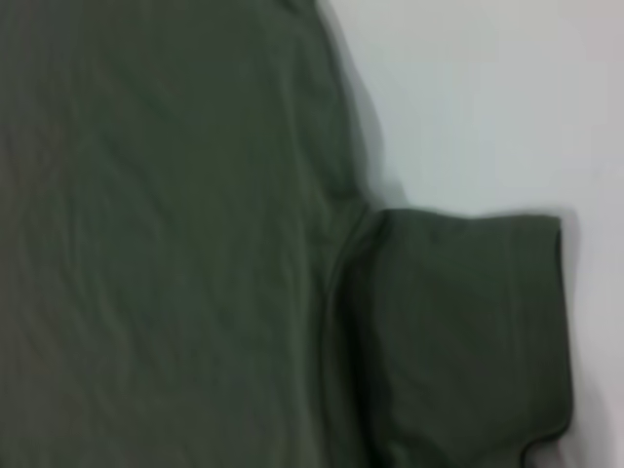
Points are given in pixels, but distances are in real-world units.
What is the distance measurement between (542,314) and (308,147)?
0.141 metres

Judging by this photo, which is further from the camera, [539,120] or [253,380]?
[253,380]

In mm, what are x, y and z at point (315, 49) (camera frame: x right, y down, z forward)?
(-1, -99, 313)

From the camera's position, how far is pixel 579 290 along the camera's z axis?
0.217 metres

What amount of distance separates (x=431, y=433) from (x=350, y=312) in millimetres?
62

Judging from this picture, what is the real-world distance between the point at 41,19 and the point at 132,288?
29.0cm

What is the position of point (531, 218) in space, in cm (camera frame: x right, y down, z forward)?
(8.3, -0.7, 22.9)

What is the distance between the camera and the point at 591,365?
0.693 ft

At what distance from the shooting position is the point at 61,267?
1.467 feet

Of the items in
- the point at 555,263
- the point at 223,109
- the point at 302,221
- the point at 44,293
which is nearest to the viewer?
the point at 555,263

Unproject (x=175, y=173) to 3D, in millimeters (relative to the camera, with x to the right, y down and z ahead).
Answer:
(-90, -40, 375)

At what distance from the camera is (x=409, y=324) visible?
10.03 inches

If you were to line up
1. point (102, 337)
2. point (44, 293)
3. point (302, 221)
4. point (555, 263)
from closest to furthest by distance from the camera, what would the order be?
point (555, 263) → point (302, 221) → point (102, 337) → point (44, 293)

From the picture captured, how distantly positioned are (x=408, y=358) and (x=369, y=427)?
0.117ft

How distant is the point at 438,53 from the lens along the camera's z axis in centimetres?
26.9

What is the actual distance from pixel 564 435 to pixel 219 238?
205 millimetres

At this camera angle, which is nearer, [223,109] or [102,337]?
[223,109]

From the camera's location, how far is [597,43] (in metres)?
0.226

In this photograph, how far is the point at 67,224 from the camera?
45.0cm

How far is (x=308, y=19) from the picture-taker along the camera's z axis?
1.048 feet

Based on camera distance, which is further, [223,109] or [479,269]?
[223,109]

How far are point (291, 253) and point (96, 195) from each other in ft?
0.655

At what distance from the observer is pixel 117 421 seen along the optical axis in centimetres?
37.7
